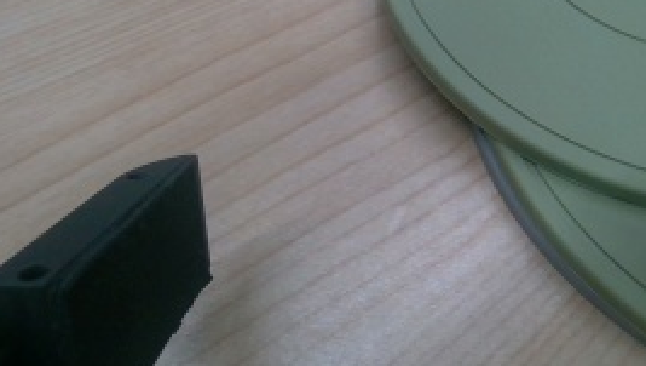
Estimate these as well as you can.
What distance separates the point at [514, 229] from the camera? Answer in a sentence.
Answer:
The distance from the camera to the point at [514, 229] is 0.113 metres.
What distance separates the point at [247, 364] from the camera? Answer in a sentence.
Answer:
The distance from the camera to the point at [247, 364] is 0.108 metres.
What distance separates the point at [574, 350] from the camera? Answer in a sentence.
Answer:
The distance from the camera to the point at [574, 350] is 0.101 metres.
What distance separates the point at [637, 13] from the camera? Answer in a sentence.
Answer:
The distance from the camera to the point at [637, 13] is 0.117 metres.
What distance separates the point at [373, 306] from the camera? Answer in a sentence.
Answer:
The distance from the camera to the point at [373, 306] is 0.110 metres.
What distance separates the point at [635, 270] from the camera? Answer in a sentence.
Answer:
The distance from the camera to the point at [635, 270] is 0.096 metres.
